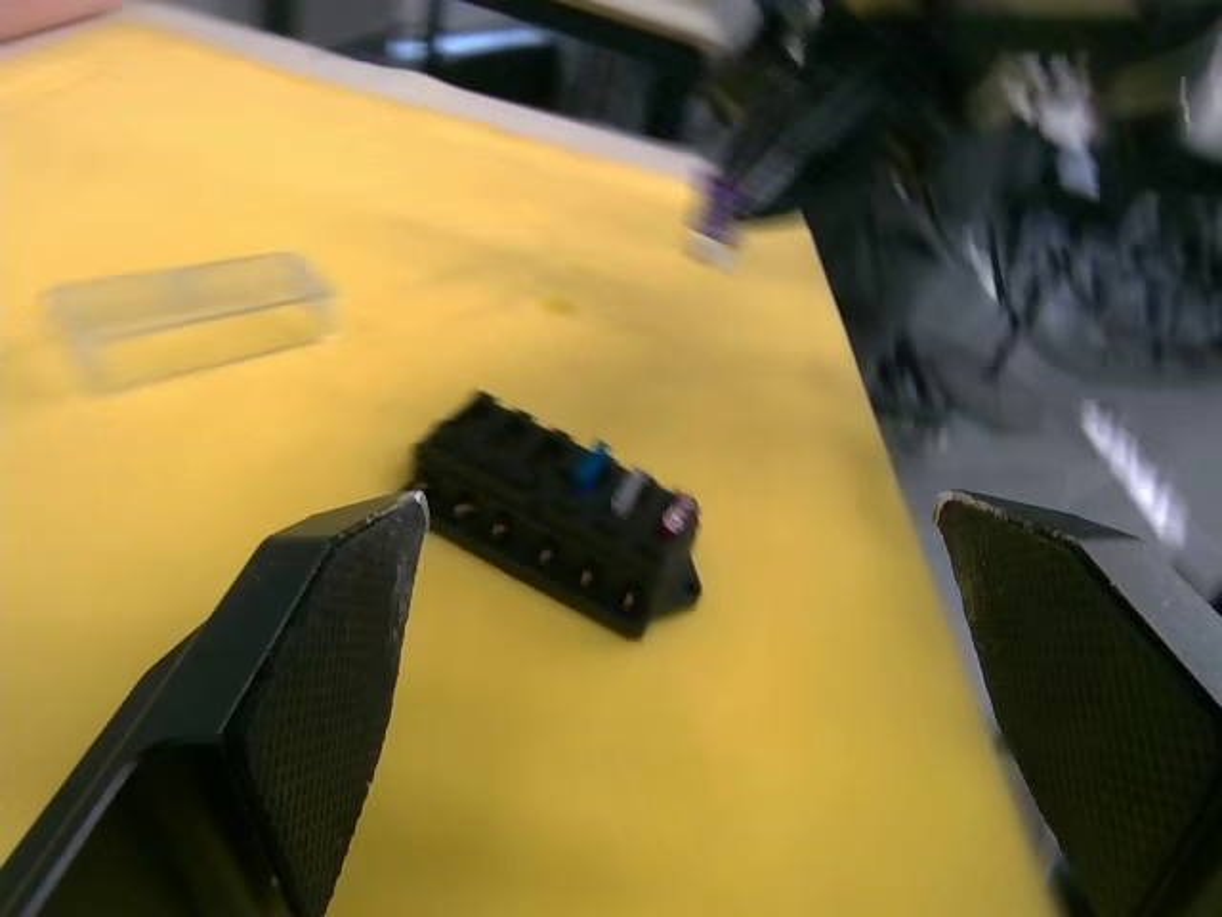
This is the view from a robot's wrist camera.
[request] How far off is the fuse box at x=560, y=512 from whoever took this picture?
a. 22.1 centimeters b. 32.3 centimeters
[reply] a. 22.1 centimeters
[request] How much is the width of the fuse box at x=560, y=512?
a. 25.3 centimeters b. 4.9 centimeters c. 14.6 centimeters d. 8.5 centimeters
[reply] b. 4.9 centimeters
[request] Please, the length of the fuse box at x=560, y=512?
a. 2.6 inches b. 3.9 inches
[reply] b. 3.9 inches
